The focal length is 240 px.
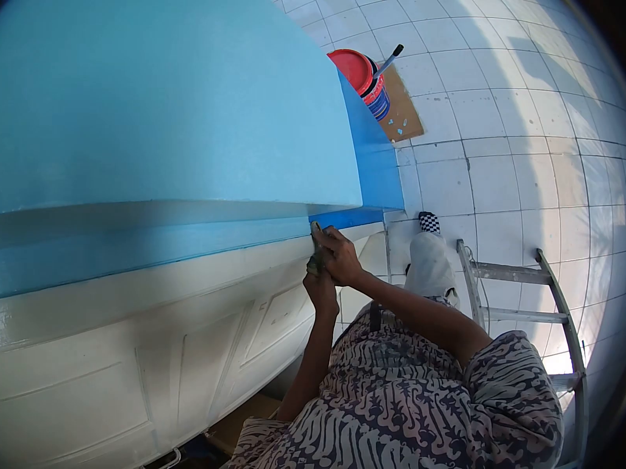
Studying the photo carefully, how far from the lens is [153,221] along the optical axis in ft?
0.698

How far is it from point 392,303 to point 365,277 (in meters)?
0.078

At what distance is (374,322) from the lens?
1.665 ft

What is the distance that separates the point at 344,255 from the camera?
492 millimetres

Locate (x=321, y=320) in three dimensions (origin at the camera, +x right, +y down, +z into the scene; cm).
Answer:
(2.0, 17.4, 47.0)

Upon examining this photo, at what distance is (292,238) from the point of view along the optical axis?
479 mm

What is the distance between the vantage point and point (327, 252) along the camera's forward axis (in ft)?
1.706

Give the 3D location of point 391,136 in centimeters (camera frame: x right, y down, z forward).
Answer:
(46.2, -56.1, 125.0)

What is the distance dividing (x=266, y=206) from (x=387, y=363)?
1.113 ft

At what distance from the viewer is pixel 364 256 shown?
136.9cm

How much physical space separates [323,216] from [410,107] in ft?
3.483

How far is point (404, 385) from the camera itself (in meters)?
0.249

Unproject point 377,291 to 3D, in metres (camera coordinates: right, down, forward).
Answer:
(0.131, 0.112, 0.462)

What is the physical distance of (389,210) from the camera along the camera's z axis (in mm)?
1358

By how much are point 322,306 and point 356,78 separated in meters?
0.974

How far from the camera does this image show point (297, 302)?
864mm
